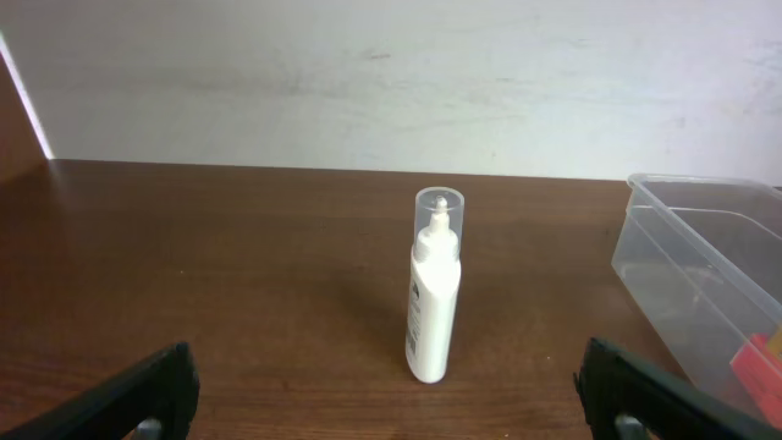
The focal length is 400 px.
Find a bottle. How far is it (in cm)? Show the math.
Position in the image: (435, 267)
Edges: (411, 284), (459, 286)
Size in pixels = √((459 − 411)² + (286 − 284)²) = 48 px
Physical size ≈ 3.0 cm
Depth = focal length × physical size ÷ size in pixels = 400 × 3.0 ÷ 48 = 25.0 cm
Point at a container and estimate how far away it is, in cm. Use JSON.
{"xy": [697, 263], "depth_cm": 29.0}
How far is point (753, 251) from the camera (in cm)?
37.6
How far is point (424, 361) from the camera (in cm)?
27.6
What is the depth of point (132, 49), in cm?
54.3
